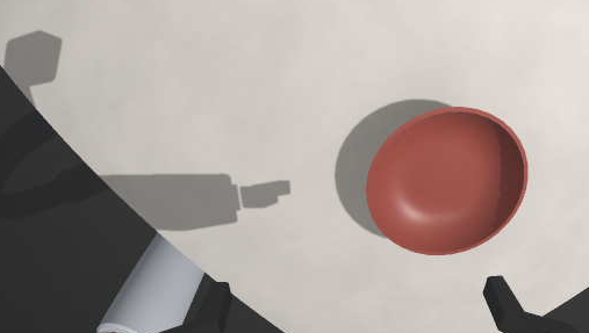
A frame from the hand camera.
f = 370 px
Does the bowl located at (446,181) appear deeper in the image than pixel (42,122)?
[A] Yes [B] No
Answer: [B] No
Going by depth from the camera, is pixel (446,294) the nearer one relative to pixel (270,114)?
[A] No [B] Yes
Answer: [A] No
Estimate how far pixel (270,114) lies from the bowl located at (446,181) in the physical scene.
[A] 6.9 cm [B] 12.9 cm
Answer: [B] 12.9 cm
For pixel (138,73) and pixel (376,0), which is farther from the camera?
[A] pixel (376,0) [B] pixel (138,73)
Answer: [B] pixel (138,73)
